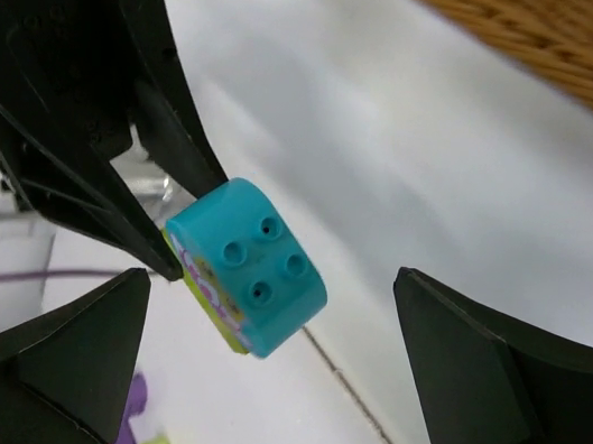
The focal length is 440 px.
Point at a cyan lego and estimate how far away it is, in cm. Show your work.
Location: (232, 229)
Edge pixels: (205, 196), (296, 329)
Size in pixels = √((296 - 205)² + (329 - 196)²) = 161 px
Physical size ≈ 5.9 cm
Depth = focal length × physical size / size in pixels = 440 × 5.9 / 161 = 16.1 cm
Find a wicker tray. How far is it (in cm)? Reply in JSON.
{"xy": [552, 7], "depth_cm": 21.6}
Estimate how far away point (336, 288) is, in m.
0.34
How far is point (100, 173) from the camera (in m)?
0.17
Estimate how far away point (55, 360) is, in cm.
8.7
